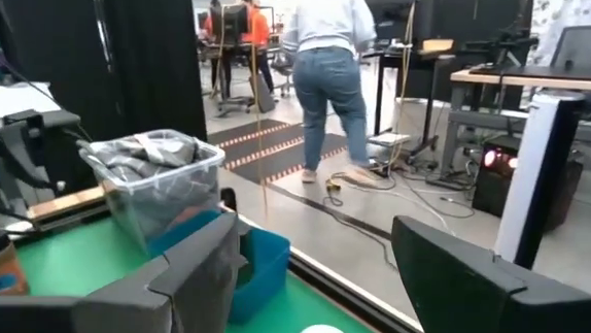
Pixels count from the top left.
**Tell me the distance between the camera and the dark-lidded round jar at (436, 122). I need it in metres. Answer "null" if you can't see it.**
null

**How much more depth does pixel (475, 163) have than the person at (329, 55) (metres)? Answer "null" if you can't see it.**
0.64

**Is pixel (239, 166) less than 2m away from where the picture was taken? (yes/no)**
no

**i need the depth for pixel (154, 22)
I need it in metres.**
1.95

